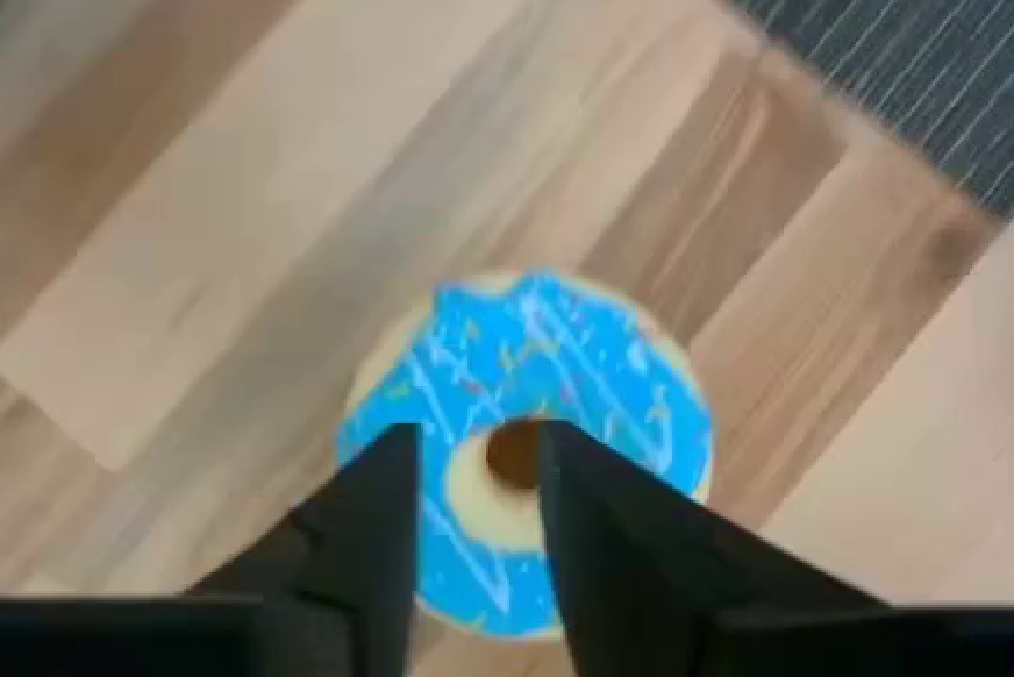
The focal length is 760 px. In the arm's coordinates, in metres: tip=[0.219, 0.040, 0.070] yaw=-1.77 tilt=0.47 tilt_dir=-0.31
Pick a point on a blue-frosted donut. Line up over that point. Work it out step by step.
Blue-frosted donut: at (529, 352)
Spot straight below the gripper: (455, 447)
Gap right in the picture ≈ 0.015 m
Gap up in the picture ≈ 0.019 m
Picture right, in the arm's axes = (cos(yaw), sin(yaw)) = (cos(-1.77), sin(-1.77)) = (-0.198, -0.980)
Picture up, in the arm's axes = (-sin(yaw), cos(yaw)) = (0.980, -0.198)
Move = gap right · picture right + gap up · picture up = 0.015 · (-0.198, -0.980) + 0.019 · (0.980, -0.198) = (0.016, -0.018) m
Goal = tip + move = (0.219, 0.040) + (0.016, -0.018) = (0.235, 0.022) m
Distance to move = √(0.016² + (-0.018)²) = 0.024 m
Already lined up (within 0.02 m)? 0.024 ≥ 0.02, so no
